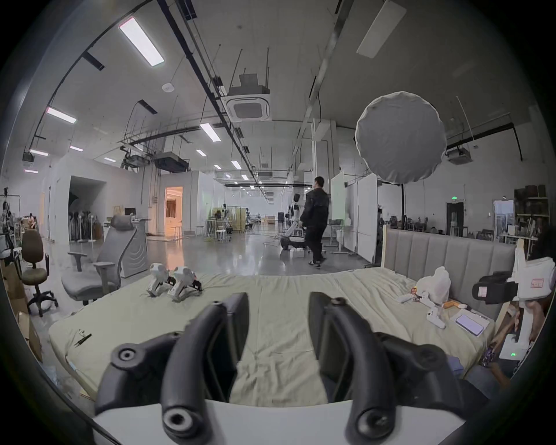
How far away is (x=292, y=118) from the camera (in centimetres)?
594.8

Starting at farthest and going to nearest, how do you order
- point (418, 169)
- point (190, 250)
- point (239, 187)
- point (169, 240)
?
point (239, 187), point (169, 240), point (190, 250), point (418, 169)

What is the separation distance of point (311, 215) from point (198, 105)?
18.974ft

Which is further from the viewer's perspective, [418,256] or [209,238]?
[209,238]

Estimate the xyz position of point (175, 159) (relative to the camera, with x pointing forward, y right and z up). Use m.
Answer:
(5.616, -4.258, 2.635)

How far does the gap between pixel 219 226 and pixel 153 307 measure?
625.3 centimetres

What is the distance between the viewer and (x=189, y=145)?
6748 millimetres

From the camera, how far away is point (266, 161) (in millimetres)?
8417

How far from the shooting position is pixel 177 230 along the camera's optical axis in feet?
20.981

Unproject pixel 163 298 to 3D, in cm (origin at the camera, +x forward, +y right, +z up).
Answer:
(71.4, -64.6, -42.5)

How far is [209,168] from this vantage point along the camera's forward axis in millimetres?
7492

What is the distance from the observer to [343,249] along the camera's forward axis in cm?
433.2

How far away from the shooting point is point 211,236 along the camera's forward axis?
6.136 metres

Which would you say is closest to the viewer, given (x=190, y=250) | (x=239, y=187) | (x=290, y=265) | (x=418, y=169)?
(x=418, y=169)

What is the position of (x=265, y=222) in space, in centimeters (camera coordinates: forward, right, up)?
(768.1, -60.2, 2.2)

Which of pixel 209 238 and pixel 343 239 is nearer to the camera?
pixel 343 239

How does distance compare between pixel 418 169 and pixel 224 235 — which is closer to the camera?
pixel 418 169

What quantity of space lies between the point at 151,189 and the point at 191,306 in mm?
7692

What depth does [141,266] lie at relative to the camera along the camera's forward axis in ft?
6.606

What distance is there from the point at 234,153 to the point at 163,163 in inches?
135.32

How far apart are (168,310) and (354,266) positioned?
9.895 feet

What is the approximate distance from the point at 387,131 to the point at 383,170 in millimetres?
362

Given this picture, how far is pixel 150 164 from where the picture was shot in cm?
572.0
